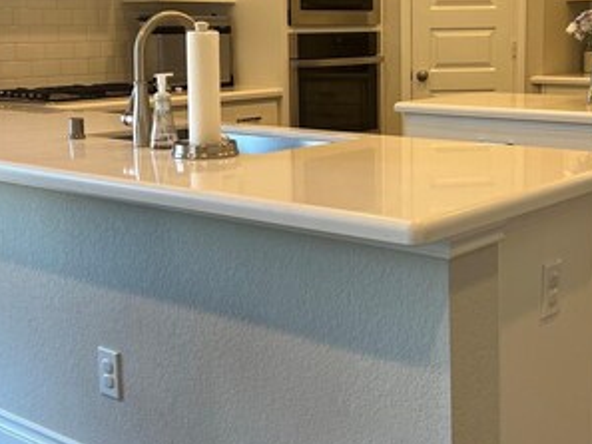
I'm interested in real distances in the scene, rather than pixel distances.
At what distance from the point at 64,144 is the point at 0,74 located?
195 centimetres

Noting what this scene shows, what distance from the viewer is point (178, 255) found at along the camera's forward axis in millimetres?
2111

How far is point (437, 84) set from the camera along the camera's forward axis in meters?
5.37

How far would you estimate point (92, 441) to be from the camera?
2.46 metres

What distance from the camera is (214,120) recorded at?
2095 millimetres

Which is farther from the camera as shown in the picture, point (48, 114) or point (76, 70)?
point (76, 70)

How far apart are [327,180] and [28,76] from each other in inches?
111

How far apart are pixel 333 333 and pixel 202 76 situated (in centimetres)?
64

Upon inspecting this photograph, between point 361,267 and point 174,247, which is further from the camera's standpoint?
point 174,247

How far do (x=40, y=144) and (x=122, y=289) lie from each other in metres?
0.47

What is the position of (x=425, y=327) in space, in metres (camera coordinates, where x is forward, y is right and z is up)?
(1.69, 0.23, -0.19)

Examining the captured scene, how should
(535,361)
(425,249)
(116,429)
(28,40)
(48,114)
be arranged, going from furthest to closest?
(28,40) > (48,114) > (116,429) > (535,361) > (425,249)

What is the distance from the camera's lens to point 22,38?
4.23 m

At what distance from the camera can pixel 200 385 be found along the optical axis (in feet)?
7.02

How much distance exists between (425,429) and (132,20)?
3394 millimetres

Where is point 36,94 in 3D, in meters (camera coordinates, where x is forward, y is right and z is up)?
(3.97, -1.08, 0.54)

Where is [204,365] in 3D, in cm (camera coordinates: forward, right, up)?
(212, -20, -32)

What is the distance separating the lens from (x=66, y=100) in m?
3.91

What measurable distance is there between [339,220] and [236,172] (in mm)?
441

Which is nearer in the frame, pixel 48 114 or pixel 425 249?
pixel 425 249

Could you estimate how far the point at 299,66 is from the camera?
4653 millimetres

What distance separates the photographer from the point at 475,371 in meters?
1.73

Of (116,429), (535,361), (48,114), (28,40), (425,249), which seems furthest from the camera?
(28,40)
